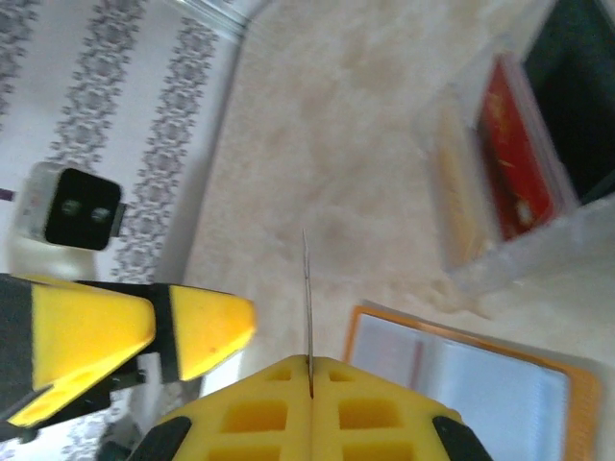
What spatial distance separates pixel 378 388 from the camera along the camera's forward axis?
0.240 ft

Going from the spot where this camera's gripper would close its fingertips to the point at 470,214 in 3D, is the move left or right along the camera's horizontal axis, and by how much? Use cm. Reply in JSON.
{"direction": "right", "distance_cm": 7.8}

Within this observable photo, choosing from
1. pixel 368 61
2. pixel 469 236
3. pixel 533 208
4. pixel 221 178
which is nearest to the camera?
pixel 533 208

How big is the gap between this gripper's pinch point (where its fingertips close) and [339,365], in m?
0.013

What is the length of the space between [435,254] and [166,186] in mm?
570

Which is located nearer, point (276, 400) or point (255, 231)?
point (276, 400)

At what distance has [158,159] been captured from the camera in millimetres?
684

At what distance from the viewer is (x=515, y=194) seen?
17.2 centimetres

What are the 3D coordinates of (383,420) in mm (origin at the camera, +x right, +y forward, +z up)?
(14, 71, -35)

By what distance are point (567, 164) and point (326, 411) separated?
13.5 cm

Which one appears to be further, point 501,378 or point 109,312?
point 501,378

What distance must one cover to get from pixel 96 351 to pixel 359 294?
0.675 feet

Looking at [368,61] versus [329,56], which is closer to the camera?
[368,61]

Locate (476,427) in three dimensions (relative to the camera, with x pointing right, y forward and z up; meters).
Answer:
(0.087, 0.193, -0.100)

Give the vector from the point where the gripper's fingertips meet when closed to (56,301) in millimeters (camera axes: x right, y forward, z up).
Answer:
(-86, 34, 13)

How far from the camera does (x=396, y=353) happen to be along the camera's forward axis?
248mm

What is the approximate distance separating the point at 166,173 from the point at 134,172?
0.056 meters

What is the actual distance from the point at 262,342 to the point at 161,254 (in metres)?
0.378

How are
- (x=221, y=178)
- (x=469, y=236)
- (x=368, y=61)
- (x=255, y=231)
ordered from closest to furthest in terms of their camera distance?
(x=469, y=236) → (x=368, y=61) → (x=255, y=231) → (x=221, y=178)

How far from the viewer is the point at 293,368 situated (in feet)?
0.272

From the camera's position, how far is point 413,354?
23.8 centimetres

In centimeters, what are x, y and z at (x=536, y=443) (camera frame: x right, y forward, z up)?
(10.4, 17.0, -9.5)

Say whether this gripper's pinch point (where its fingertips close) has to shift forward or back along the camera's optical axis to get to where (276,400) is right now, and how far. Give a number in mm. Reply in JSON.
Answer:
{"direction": "back", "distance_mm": 23}

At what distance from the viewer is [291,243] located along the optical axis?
398 millimetres

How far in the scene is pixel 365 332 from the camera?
277 millimetres

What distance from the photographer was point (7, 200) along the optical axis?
56.1 centimetres

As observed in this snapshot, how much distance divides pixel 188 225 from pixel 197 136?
6.71 inches
